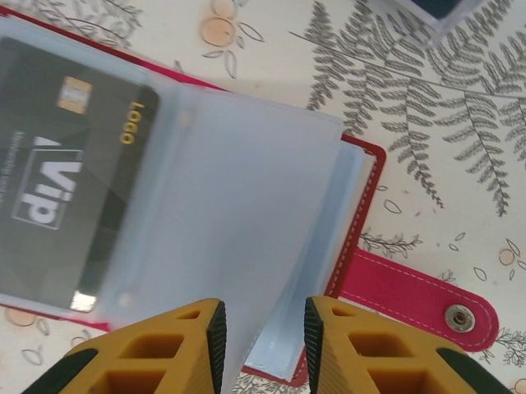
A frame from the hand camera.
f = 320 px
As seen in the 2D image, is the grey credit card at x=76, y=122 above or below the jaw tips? above
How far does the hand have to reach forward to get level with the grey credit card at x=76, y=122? 4.3 centimeters
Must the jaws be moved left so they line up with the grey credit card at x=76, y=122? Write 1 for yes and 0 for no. 1
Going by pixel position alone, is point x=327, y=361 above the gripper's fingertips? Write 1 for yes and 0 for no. 0
